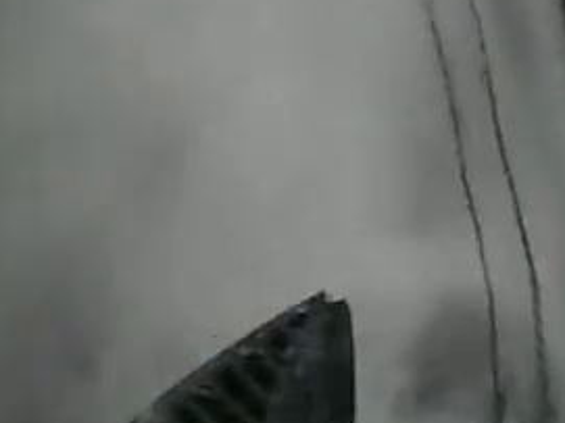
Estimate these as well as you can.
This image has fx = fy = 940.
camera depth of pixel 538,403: 0.15 m
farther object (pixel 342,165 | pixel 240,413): pixel 342,165
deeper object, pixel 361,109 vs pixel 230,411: pixel 361,109
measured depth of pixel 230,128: 0.16 m
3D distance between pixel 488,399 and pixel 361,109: 0.05 m
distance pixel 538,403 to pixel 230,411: 0.07 m
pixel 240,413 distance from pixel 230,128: 0.06 m
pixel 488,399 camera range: 0.16 m
